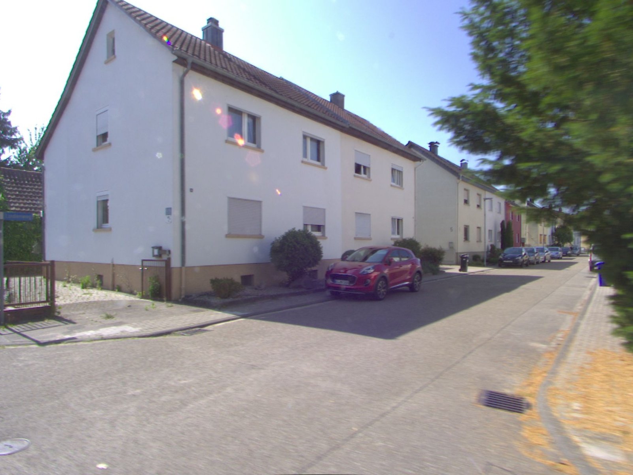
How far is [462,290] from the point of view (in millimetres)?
14022

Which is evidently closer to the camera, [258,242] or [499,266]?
[258,242]

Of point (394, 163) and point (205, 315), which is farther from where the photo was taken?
point (394, 163)

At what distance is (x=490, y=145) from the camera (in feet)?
13.3

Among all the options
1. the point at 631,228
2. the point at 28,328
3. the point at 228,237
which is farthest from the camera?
the point at 228,237

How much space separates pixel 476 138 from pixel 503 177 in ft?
1.60

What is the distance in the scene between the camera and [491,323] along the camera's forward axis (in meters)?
8.06

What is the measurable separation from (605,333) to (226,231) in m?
9.68

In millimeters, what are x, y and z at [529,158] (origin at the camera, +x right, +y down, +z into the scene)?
(2019, -721, 3700)

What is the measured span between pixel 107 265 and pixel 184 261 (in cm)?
410

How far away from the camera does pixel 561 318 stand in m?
8.82

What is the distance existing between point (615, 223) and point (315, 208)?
485 inches

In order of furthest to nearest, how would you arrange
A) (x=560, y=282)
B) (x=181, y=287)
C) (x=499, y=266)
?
(x=499, y=266) > (x=560, y=282) > (x=181, y=287)

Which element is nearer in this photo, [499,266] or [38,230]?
[38,230]

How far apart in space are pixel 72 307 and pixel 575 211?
1047 centimetres

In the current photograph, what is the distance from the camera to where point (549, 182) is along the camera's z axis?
3778 millimetres

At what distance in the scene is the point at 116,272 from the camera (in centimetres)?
1250

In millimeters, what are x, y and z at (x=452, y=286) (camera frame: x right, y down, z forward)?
(5360, 1878, 15355)

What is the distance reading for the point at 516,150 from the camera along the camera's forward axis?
383cm

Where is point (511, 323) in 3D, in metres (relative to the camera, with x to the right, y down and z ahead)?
(4.05, 1.72, 8.03)

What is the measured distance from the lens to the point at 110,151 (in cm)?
1291

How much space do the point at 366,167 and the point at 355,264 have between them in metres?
8.69

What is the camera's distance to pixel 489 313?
30.5 ft
